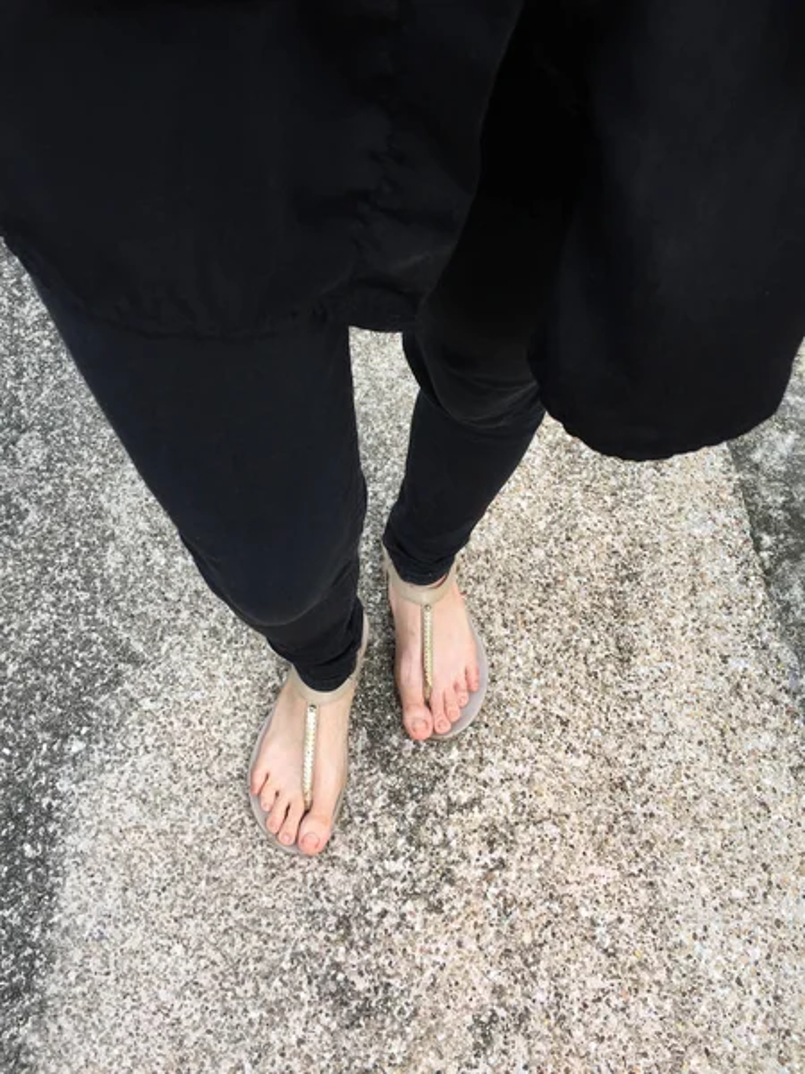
Query: Camera-to-black jeans range?
(A) 22 centimeters (B) 33 centimeters (C) 49 centimeters (D) 72 centimeters
Result: (D)
Query: Could you estimate how far the flip flop sandal at (308,743) is from the camera?
(A) 231 centimeters (B) 109 centimeters (C) 24 centimeters (D) 51 centimeters
Result: (B)
Query: How far back from the lens is the surface at (117,920)?
(A) 103 centimeters (B) 61 centimeters (C) 36 centimeters (D) 173 centimeters
Result: (A)
Query: Please tell me the depth of the surface at (271,743) as seen from the camera.
(A) 57 centimeters (B) 110 centimeters (C) 213 centimeters (D) 29 centimeters
Result: (B)
Query: Checking: how far is the surface at (281,265) from my camera right now?
(A) 62 centimeters (B) 37 centimeters (C) 105 centimeters
Result: (A)
Query: Can you tell how far the surface at (449,922) is from the camera?
(A) 203 centimeters (B) 104 centimeters (C) 398 centimeters (D) 53 centimeters
Result: (B)
Query: Please give distance of the flip flop sandal at (308,743) from the black jeans at (303,444).
(A) 22 centimeters (B) 15 centimeters (C) 45 centimeters (D) 31 centimeters
Result: (C)
Query: I need the actual distance from the surface at (117,920) to the surface at (271,743), not the on-screen one.
(A) 43 centimeters (B) 21 centimeters
Result: (B)
